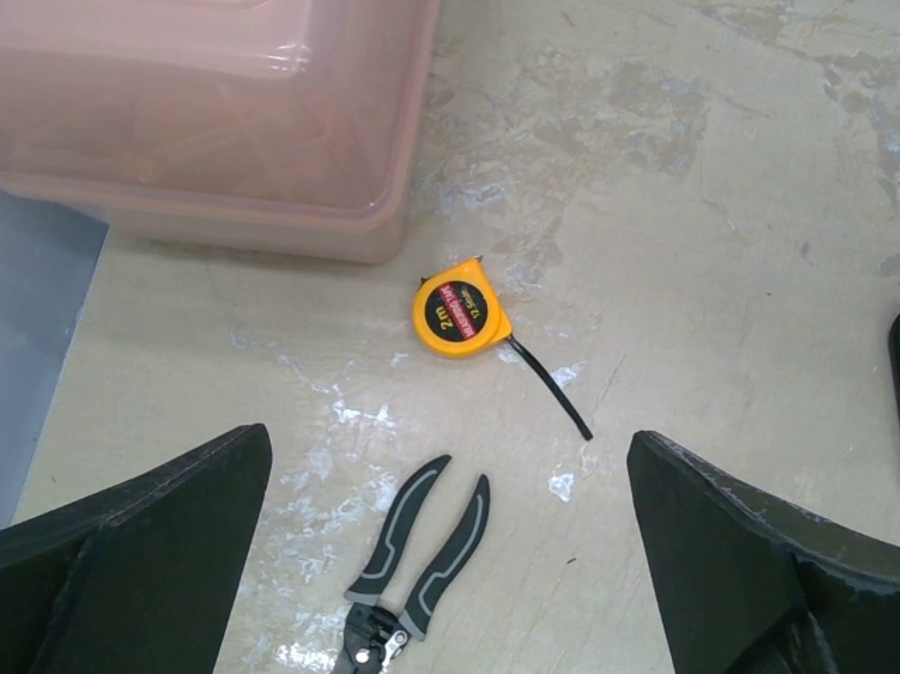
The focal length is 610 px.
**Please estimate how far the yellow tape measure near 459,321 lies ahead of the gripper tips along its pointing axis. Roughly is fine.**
Roughly 19 centimeters.

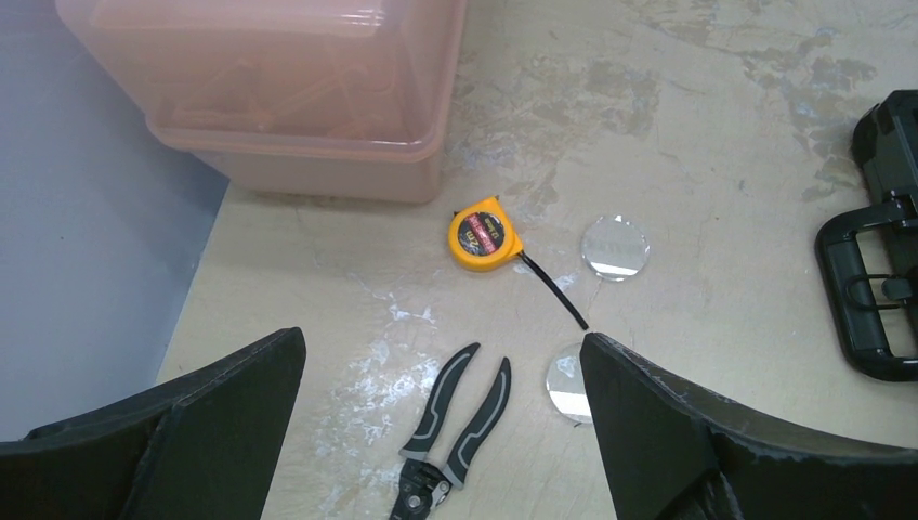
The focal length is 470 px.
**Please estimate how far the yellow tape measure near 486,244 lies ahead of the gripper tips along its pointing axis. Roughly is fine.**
Roughly 20 centimeters.

